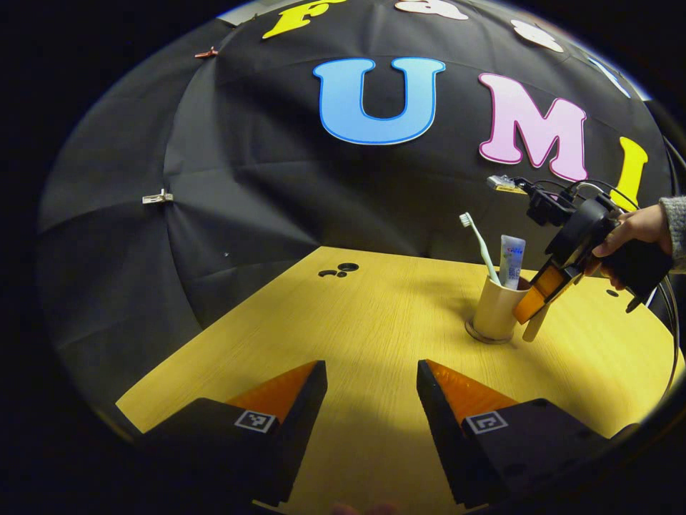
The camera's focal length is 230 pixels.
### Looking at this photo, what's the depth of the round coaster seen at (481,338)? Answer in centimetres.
28.6cm

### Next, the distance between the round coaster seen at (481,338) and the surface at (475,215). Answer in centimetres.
38.8cm

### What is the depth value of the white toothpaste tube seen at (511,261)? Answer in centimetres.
27.4cm

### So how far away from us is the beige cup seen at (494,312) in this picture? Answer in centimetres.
28.1cm

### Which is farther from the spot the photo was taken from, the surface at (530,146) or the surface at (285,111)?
the surface at (285,111)

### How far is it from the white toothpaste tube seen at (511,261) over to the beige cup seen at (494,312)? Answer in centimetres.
9.2cm

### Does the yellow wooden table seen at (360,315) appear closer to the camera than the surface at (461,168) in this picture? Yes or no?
yes

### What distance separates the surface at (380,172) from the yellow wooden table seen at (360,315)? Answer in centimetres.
39.9cm

